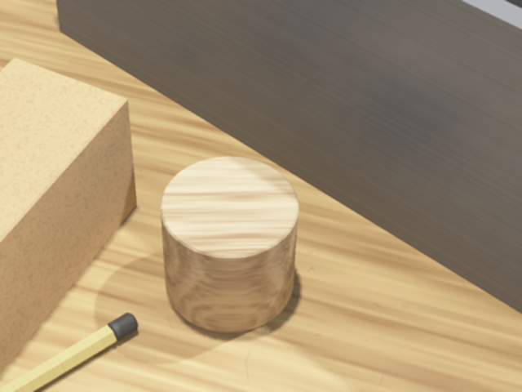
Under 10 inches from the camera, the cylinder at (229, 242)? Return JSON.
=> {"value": false}
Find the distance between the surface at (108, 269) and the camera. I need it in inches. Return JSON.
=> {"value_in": 16.5}
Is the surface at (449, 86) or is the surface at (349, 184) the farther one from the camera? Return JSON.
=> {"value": "surface at (349, 184)"}
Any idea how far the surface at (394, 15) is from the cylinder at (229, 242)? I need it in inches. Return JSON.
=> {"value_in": 3.7}
